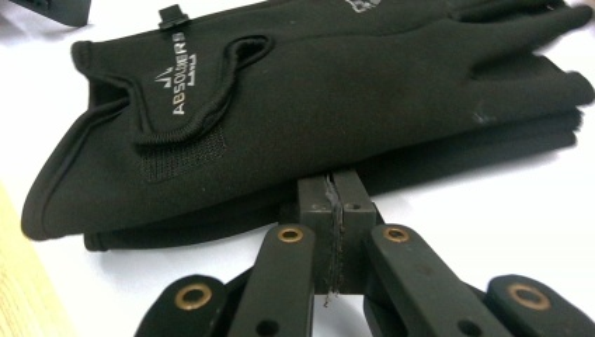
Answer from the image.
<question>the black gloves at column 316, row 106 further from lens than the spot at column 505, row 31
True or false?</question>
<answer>false</answer>
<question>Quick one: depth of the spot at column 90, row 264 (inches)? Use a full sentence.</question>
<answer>Looking through the camera, the spot at column 90, row 264 is about 4.8 inches away.</answer>
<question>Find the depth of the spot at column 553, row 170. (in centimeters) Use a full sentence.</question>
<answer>Measured from the camera, the spot at column 553, row 170 is 11.4 centimeters away.</answer>
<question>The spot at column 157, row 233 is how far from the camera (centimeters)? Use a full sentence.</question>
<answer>From where the picture was taken, the spot at column 157, row 233 is about 10.2 centimeters away.</answer>
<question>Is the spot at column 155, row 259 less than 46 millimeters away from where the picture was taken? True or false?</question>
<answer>false</answer>
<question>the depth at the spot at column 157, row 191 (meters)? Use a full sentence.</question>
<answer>Along the camera's viewing axis, the spot at column 157, row 191 is 0.086 meters out.</answer>
